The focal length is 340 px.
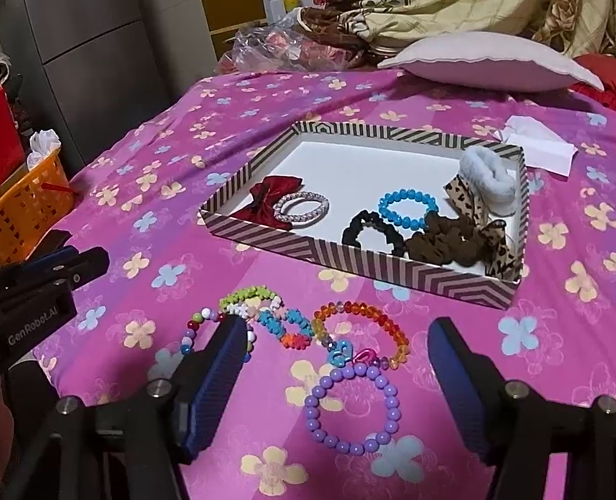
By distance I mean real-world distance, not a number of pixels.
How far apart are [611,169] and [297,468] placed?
540 millimetres

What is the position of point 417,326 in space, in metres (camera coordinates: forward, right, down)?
(0.253, 0.086, 0.062)

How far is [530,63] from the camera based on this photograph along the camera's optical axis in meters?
0.419

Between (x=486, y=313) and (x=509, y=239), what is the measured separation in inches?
3.63

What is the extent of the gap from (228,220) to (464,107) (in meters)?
0.467

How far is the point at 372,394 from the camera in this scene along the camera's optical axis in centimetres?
22.2

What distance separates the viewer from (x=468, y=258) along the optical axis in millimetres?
268

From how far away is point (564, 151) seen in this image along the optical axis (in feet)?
1.097

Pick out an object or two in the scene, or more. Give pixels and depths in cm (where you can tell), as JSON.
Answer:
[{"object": "striped tray", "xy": [394, 268], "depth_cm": 26.8}, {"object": "purple bracelet", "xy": [353, 409]}]

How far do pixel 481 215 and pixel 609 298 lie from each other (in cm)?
15.3

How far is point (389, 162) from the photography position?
1.388 ft

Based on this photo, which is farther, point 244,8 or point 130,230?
point 244,8

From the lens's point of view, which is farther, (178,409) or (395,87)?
(395,87)

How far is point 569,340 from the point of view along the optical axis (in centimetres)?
20.2

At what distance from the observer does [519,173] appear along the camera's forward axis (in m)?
0.338

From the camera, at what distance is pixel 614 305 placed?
0.199 meters

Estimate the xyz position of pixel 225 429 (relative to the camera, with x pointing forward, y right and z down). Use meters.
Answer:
(0.221, -0.063, 0.134)

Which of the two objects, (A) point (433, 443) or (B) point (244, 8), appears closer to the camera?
(A) point (433, 443)
